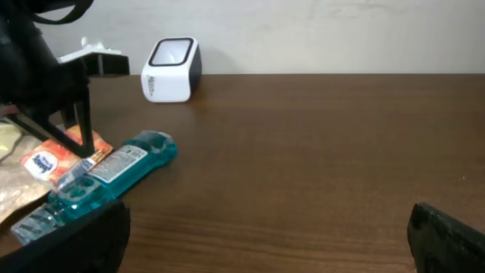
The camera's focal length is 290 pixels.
If the photo were cut along a vertical line running between the blue bottle at (146, 152) and the orange-and-yellow packet at (51, 164), which piece would hold the orange-and-yellow packet at (51, 164), the right or left one? Return JSON.
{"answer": "left"}
To slide the orange-and-yellow packet at (51, 164) away from the centre of the photo, which side of it should I push, right or left? Return JSON.
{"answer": "right"}
